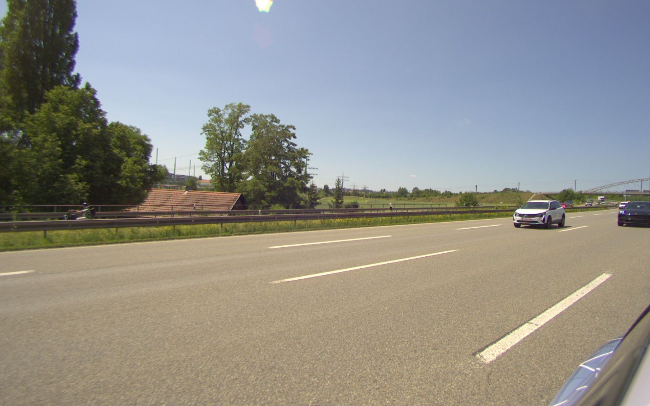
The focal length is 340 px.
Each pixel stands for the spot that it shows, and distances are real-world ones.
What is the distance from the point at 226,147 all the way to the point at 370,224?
128ft

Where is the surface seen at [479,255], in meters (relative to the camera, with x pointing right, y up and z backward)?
(4.34, -1.49, -9.21)

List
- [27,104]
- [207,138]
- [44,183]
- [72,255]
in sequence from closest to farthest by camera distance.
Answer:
1. [72,255]
2. [44,183]
3. [27,104]
4. [207,138]

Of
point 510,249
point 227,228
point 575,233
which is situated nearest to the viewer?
point 510,249

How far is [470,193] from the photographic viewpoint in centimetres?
7167

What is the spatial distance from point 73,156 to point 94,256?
83.0ft

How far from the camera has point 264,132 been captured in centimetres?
3809

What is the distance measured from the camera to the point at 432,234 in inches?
590

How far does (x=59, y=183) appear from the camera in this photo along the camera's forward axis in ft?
83.2

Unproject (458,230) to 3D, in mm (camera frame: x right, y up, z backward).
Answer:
(7007, -1532, -17113)

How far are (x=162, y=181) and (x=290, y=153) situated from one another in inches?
766

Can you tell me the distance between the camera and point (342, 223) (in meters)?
18.7

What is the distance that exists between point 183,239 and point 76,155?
23.0m

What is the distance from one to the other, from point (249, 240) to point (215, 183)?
41.4m

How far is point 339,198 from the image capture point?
46.2 m

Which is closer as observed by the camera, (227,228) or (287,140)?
(227,228)

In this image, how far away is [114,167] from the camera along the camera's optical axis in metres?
29.9

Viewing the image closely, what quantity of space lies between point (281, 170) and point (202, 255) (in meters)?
28.0

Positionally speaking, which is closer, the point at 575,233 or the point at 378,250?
the point at 378,250

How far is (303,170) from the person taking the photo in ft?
138

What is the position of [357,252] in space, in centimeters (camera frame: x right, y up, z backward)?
(107, -147, -970)

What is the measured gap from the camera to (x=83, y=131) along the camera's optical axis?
28.2 metres

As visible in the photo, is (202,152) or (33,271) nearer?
(33,271)
